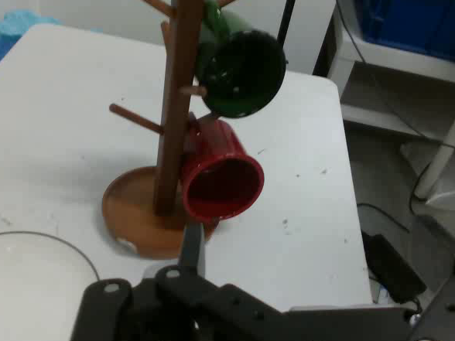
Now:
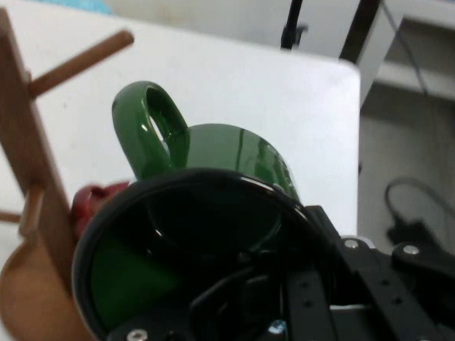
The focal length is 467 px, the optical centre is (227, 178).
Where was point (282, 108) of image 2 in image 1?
[285, 106]
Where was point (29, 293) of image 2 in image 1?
[126, 209]
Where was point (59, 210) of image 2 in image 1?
[184, 113]
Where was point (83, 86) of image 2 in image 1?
[132, 86]
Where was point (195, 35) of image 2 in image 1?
hidden
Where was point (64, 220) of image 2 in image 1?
[184, 124]
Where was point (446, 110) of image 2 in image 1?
[389, 150]
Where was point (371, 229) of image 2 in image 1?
hidden
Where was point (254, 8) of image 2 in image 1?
hidden
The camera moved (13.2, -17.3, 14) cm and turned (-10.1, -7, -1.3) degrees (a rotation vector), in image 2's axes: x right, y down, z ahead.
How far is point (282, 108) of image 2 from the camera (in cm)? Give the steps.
Match in image 1: (285, 106)
Lens distortion: small
Corrected for the turn = (285, 106) rotated by (10.1, 7, 1.3) degrees = (351, 18)
Parallax in y = 18 - 108 = -90 px
Pixels from centre = 18 - 178 = -160 px
Depth = (focal length × move down - pixels from centre × move ahead) / parallax = (467 × (-17.3) - (-160) × 14) / (-90) = (-8079.1 - (-2240)) / (-90) = -5839.1 / (-90) = 64.9 cm
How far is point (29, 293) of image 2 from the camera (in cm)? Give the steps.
Match in image 1: (126, 209)
Lens distortion: small
Corrected for the turn = (126, 209) rotated by (10.1, 7, 1.3) degrees = (185, 125)
Parallax in y = 125 - 293 = -168 px
Pixels from centre = 125 - 178 = -53 px
Depth = (focal length × move down - pixels from centre × move ahead) / parallax = (467 × (-17.3) - (-53) × 14) / (-168) = (-8079.1 - (-742)) / (-168) = -7337.1 / (-168) = 43.7 cm
